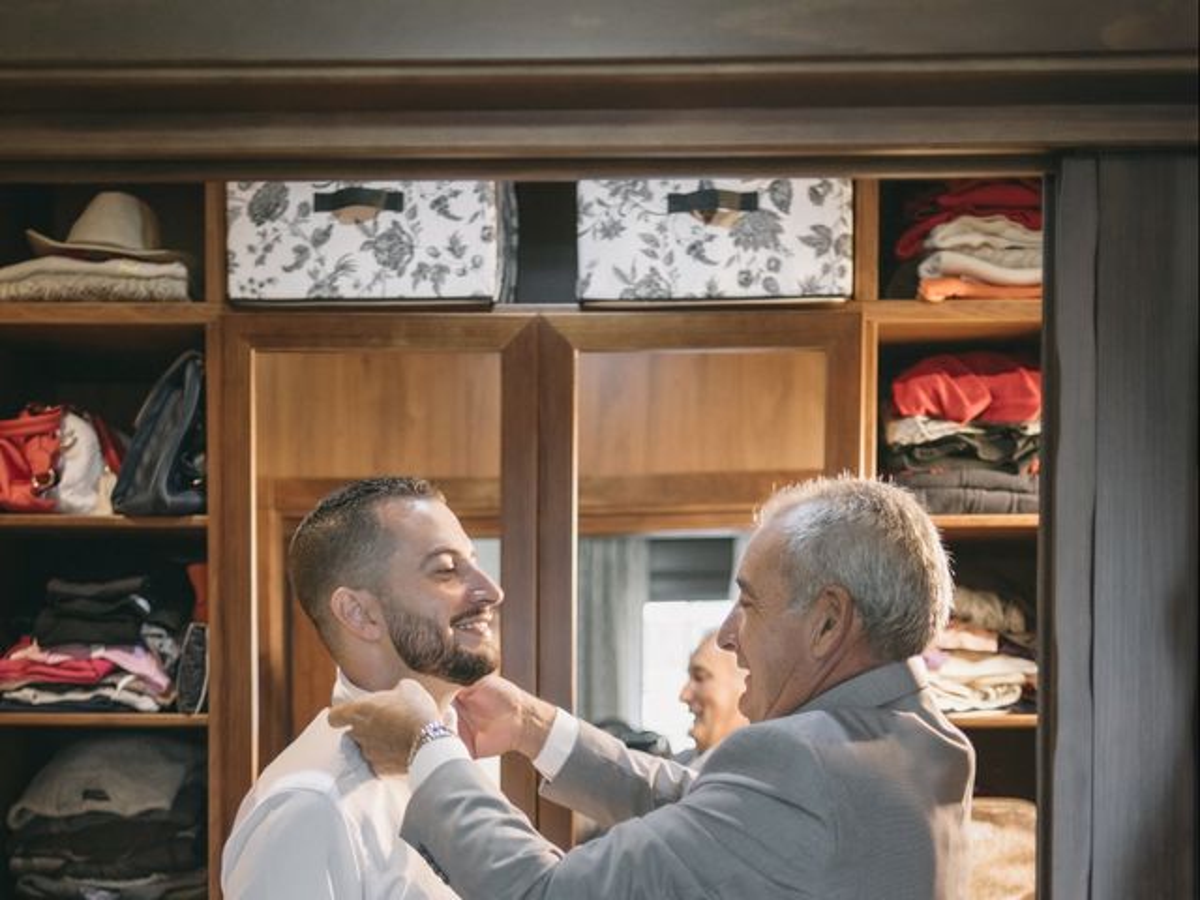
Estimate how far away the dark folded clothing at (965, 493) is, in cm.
289.6
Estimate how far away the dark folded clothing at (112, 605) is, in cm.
297.5
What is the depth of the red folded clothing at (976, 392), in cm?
292.0
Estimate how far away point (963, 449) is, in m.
2.92
